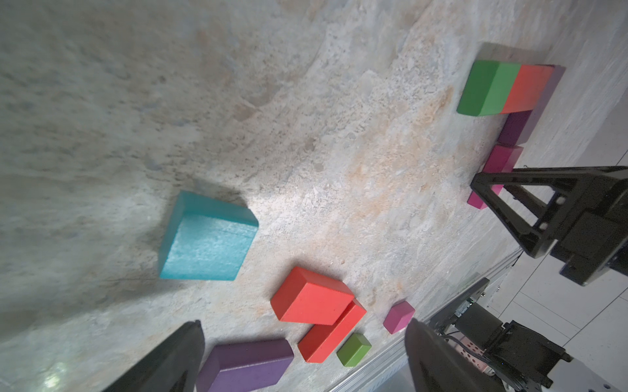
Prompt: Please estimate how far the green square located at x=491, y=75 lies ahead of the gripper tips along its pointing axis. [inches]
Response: Still 3.5 in.

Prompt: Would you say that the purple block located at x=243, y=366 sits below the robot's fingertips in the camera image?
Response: Yes.

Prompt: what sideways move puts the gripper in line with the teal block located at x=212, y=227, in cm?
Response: Should be 3.4 cm to the left.

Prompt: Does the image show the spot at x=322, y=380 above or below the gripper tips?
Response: The spot at x=322, y=380 appears below the gripper tips in the image.

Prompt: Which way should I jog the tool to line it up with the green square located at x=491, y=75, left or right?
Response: Hmm, right.

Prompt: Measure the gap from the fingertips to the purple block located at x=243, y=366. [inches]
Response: The gap is 2.7 in.

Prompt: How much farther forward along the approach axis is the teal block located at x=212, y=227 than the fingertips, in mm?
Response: Around 7 mm to go.

